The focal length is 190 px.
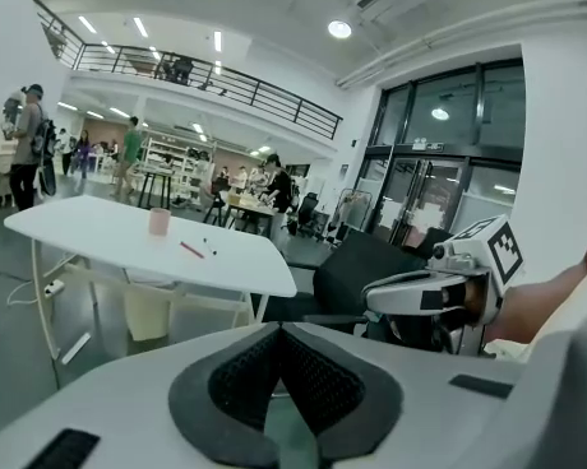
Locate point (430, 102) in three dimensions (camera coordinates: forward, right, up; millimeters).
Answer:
(3206, 3015, 2805)

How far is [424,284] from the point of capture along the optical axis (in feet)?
0.561

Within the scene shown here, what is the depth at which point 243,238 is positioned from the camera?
1052 millimetres

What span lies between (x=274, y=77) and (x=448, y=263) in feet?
20.156

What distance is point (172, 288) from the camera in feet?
2.934

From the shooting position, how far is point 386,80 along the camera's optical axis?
12.653 ft

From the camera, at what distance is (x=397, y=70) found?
3.416 m

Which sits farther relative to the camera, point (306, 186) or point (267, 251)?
point (306, 186)

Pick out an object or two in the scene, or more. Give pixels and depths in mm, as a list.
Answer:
- pen holder (161, 223): 696 mm

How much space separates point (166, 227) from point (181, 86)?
16.413 feet

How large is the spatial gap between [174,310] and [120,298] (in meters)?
0.425

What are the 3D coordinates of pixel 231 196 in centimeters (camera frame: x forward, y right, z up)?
(213.6, -71.5, 43.8)

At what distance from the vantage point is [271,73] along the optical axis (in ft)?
14.274

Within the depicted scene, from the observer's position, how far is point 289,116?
4.966 metres

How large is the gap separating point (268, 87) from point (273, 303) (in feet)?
18.406

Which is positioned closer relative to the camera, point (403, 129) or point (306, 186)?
point (403, 129)

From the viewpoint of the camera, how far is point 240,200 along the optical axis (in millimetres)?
2181
